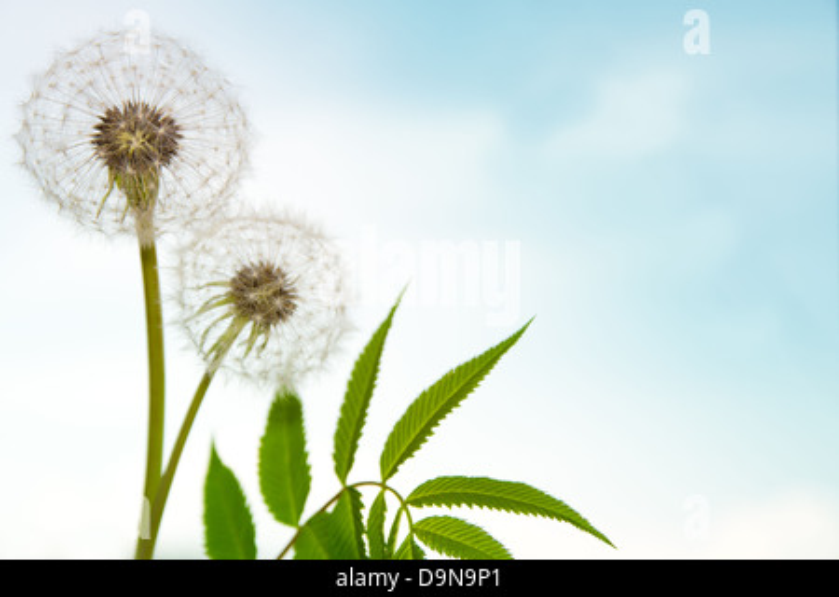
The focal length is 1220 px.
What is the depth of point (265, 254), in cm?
37.8
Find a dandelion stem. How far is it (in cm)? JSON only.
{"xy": [153, 374], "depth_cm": 34.0}
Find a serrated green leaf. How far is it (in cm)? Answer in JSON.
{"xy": [498, 499], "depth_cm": 28.5}
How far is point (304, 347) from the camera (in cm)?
38.3
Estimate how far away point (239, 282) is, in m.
0.369
